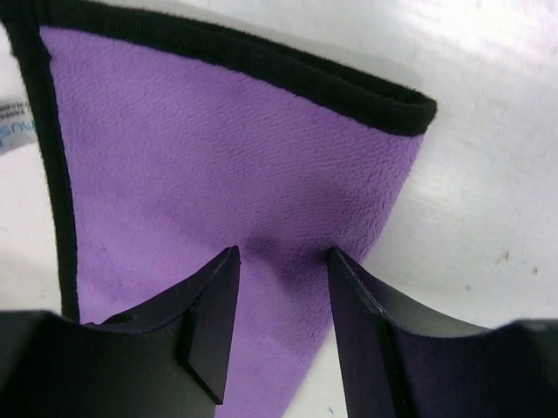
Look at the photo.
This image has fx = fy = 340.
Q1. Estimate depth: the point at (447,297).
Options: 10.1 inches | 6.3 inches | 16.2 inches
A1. 6.3 inches

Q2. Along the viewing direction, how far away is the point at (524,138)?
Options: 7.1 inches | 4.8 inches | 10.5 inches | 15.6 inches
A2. 4.8 inches

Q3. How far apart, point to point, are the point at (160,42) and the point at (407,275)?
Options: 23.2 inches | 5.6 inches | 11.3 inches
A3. 5.6 inches

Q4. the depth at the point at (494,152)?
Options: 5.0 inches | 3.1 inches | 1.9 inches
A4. 5.0 inches

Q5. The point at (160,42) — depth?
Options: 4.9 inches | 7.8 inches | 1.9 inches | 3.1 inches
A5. 4.9 inches

